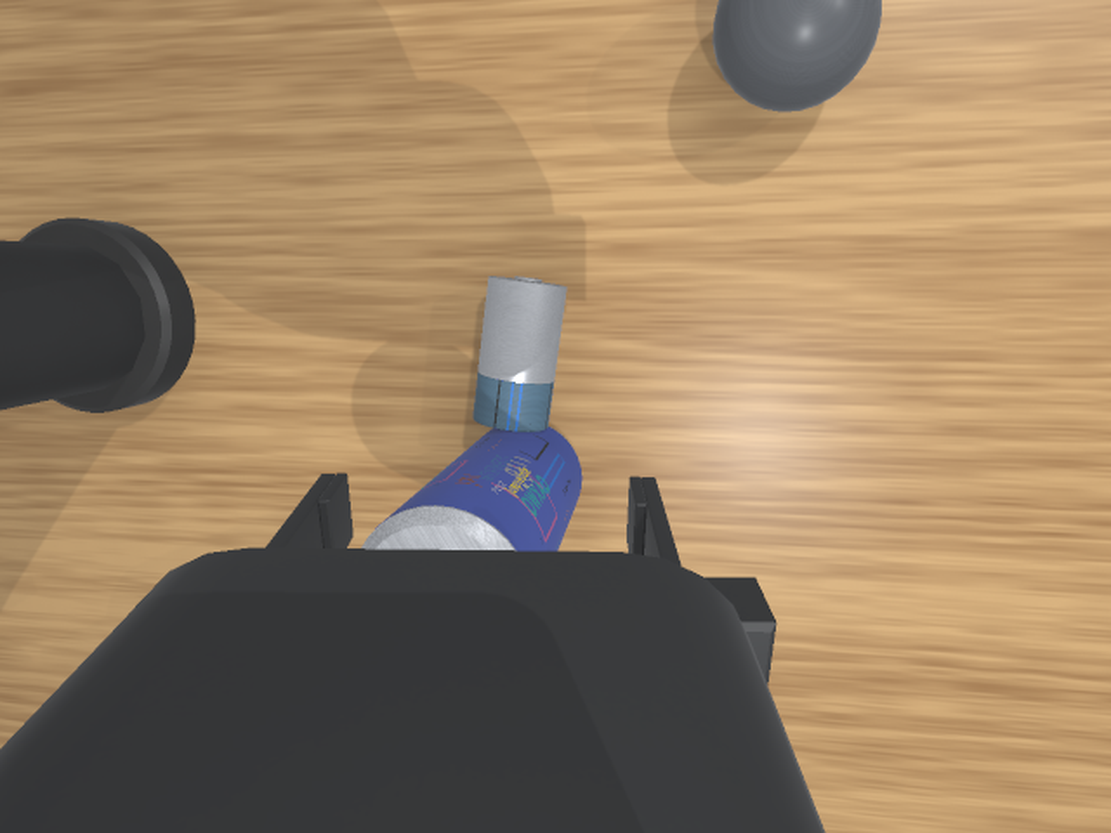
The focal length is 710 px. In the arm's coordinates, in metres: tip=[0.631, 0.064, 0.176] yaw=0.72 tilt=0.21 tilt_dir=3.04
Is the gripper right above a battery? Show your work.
Battery: pixel (518, 353)
Going straight down, the gripper lands at: (574, 397)
Gap right in the picture ~ -0.019 m
Gap up in the picture ~ 0.024 m
Picture right, in the arm's axes = (cos(yaw), sin(yaw)) = (cos(0.72), sin(0.72)) = (0.752, 0.659)
Picture up, in the arm's axes = (-sin(yaw), cos(yaw)) = (-0.659, 0.752)
Move = gap right * picture right + gap up * picture up = -0.019 * (0.752, 0.659) + 0.024 * (-0.659, 0.752) = (-0.030, 0.006) m
Target = tip + move = (0.631, 0.064) + (-0.030, 0.006) = (0.601, 0.070) m
Length of the move = sqrt((-0.030)**2 + 0.006**2) = 0.031 m
Lined up (within 0.02 m)? 0.031 >= 0.02, so no
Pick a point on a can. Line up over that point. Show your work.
Can: pixel (492, 498)
Going straight down, the gripper lands at: (574, 397)
Gap right in the picture ~ -0.011 m
Gap up in the picture ~ -0.012 m
Picture right, in the arm's axes = (cos(yaw), sin(yaw)) = (cos(0.72), sin(0.72)) = (0.752, 0.659)
Picture up, in the arm's axes = (-sin(yaw), cos(yaw)) = (-0.659, 0.752)
Move = gap right * picture right + gap up * picture up = -0.011 * (0.752, 0.659) + (-0.012) * (-0.659, 0.752) = (0.000, -0.016) m
Target = tip + move = (0.631, 0.064) + (0.000, -0.016) = (0.631, 0.048) m
Length of the move = sqrt(0.000**2 + (-0.016)**2) = 0.016 m
Lined up to begin with (within 0.02 m)? 0.016 < 0.02, so yes
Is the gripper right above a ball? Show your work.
Ball: pixel (794, 47)
Going straight down, the gripper lands at: (574, 397)
Gap right in the picture ~ 0.077 m
Gap up in the picture ~ 0.128 m
Picture right, in the arm's axes = (cos(yaw), sin(yaw)) = (cos(0.72), sin(0.72)) = (0.752, 0.659)
Picture up, in the arm's axes = (-sin(yaw), cos(yaw)) = (-0.659, 0.752)
Move = gap right * picture right + gap up * picture up = 0.077 * (0.752, 0.659) + 0.128 * (-0.659, 0.752) = (-0.026, 0.147) m
Target = tip + move = (0.631, 0.064) + (-0.026, 0.147) = (0.605, 0.211) m
Length of the move = sqrt((-0.026)**2 + 0.147**2) = 0.149 m
Lined up (within 0.02 m)? 0.149 >= 0.02, so no
